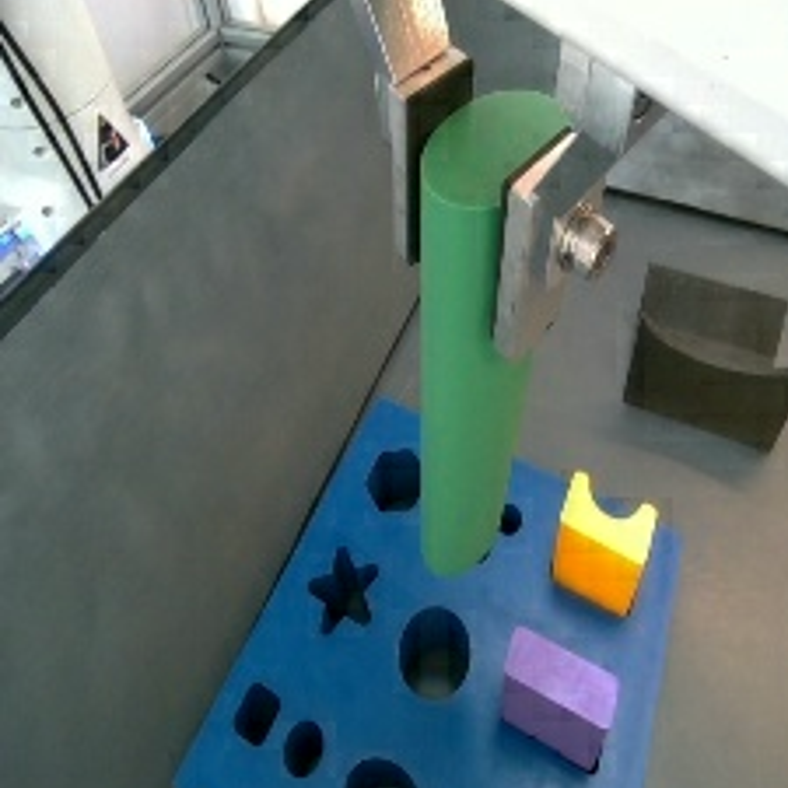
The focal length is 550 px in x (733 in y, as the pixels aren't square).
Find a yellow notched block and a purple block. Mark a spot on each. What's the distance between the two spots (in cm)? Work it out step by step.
Yellow notched block: at (604, 544), depth ≈ 30.2 cm
Purple block: at (562, 691), depth ≈ 26.2 cm
Offset in the image plane ≈ 5.5 cm
Depth offset = 30.2 − 26.2 = 4.0 cm
Total distance = √(offset in the image plane² + depth offset²) = √(5.5² + 4.0²) = 6.8 cm
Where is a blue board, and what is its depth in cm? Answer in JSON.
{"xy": [302, 691], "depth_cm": 31.9}
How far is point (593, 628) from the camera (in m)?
0.328
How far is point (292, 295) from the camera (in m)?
0.454
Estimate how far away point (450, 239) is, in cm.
12.8
